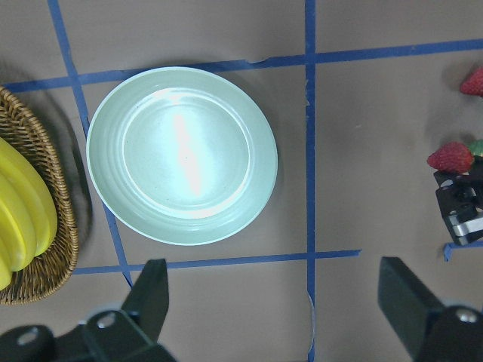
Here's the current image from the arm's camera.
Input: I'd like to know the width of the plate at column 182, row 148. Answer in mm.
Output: 195 mm
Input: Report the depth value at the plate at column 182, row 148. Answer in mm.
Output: 376 mm
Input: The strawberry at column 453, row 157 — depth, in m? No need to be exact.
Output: 0.31 m
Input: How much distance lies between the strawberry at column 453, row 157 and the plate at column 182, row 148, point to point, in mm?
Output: 261 mm
